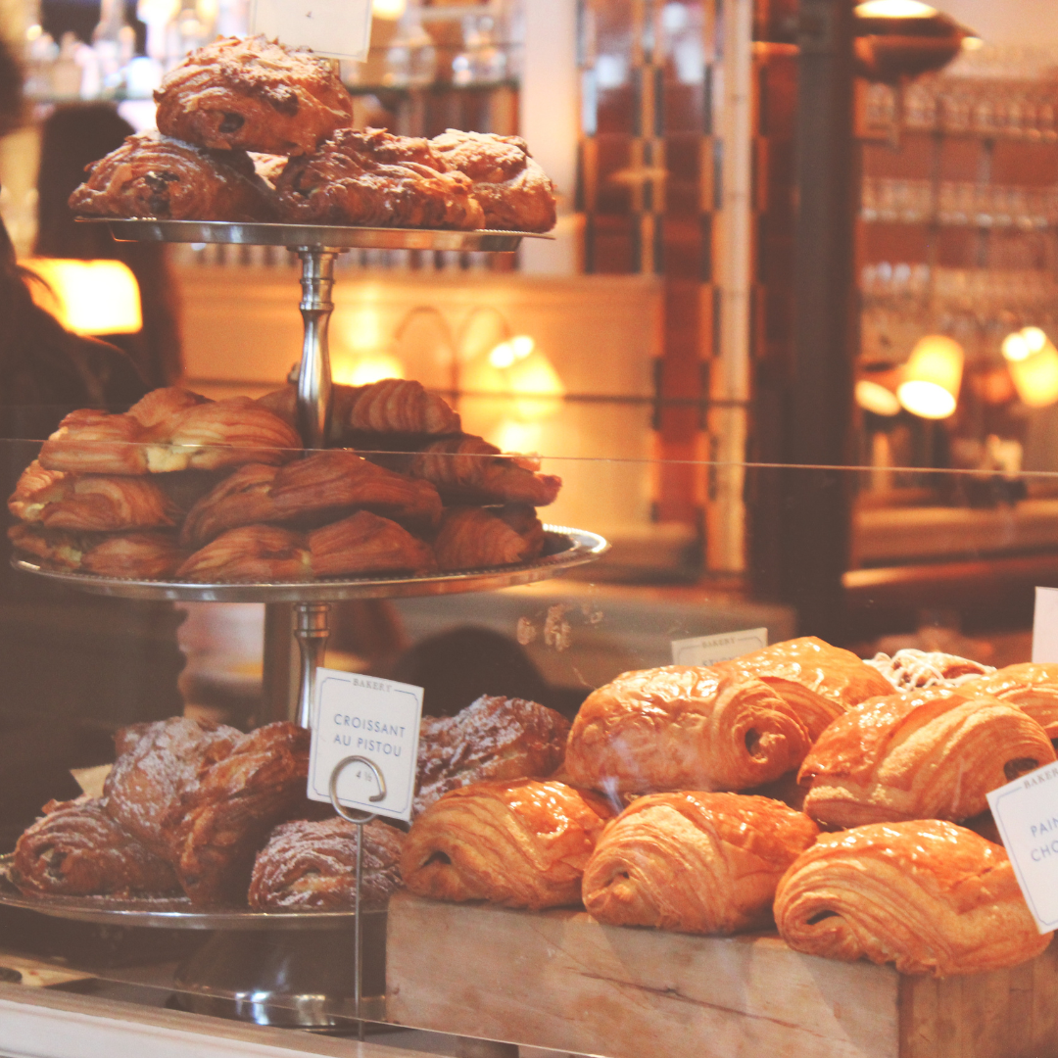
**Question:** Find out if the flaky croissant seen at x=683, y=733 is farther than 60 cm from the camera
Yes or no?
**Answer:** yes

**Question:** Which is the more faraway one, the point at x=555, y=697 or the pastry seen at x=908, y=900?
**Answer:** Farther: the point at x=555, y=697

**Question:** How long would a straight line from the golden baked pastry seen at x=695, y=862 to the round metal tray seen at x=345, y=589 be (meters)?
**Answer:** Best guess: 0.277 m.

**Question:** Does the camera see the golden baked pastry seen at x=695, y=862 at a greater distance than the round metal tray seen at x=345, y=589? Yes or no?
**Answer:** no

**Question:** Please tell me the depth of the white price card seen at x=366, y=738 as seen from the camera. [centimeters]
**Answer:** Its depth is about 111.9 cm.

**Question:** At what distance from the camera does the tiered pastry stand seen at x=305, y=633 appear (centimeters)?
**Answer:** Estimated at 124.7 cm.

